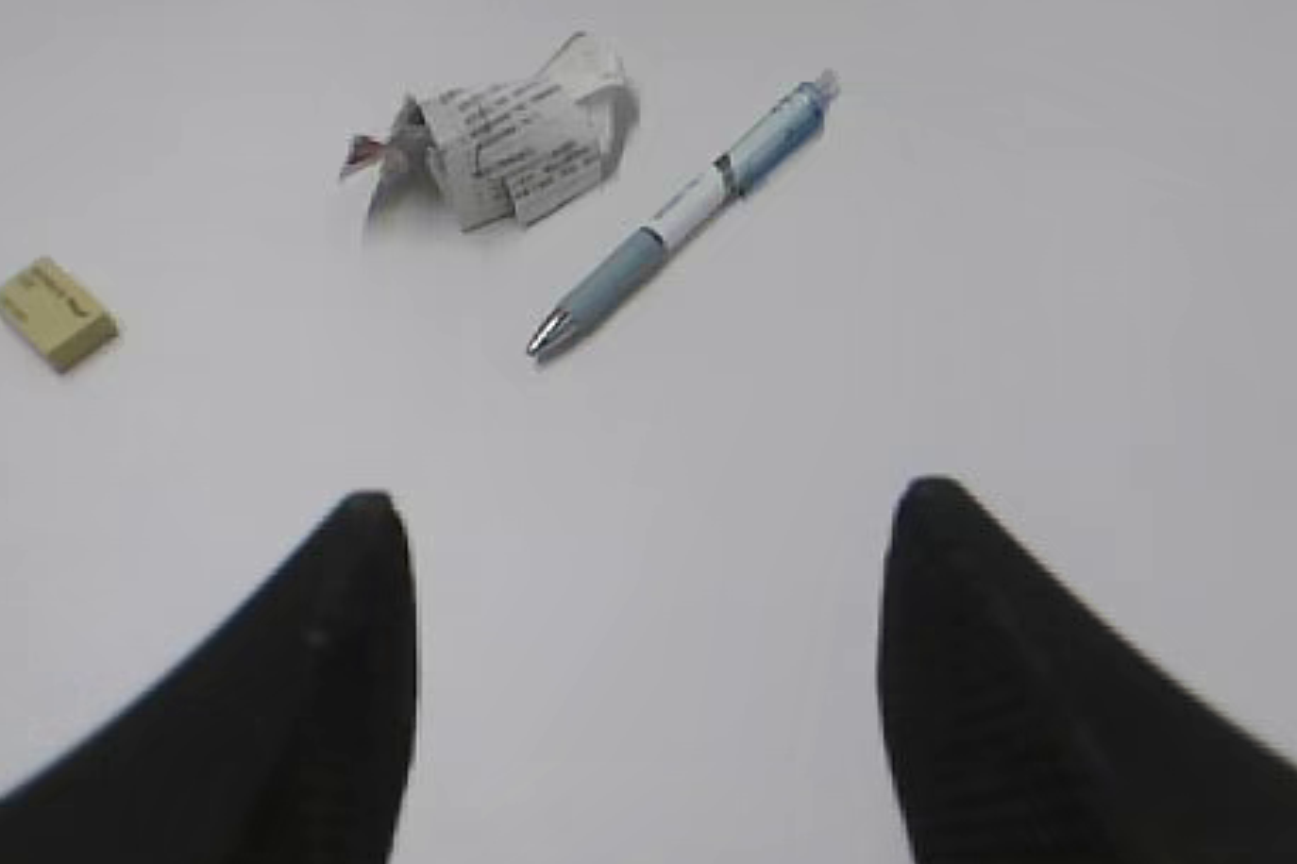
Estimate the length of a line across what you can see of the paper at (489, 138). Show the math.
True size ≈ 4.4 cm
Edges: (471, 89), (521, 222)
Size in pixels = √((521 − 471)² + (222 − 89)²) = 142 px
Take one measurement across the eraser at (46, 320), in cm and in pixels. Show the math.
True size ≈ 2.1 cm
Edges: (26, 341), (80, 287)
Size in pixels = √((80 − 26)² + (341 − 287)²) = 76 px
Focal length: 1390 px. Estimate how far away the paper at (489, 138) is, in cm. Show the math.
Distance from the camera = focal length × true size ÷ size in pixels = 1390 × 4.4 ÷ 142 = 43.1 cm
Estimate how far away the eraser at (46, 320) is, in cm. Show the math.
Distance from the camera = focal length × true size ÷ size in pixels = 1390 × 2.1 ÷ 76 = 38.4 cm
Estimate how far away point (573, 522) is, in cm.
37.4
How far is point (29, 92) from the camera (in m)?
0.470
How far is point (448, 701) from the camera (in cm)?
34.7
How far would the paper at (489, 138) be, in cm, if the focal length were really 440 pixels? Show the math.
Distance from the camera = focal length × true size ÷ size in pixels = 440 × 4.4 ÷ 142 = 13.6 cm
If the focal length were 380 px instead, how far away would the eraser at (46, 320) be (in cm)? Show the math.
Distance from the camera = focal length × true size ÷ size in pixels = 380 × 2.1 ÷ 76 = 10.5 cm
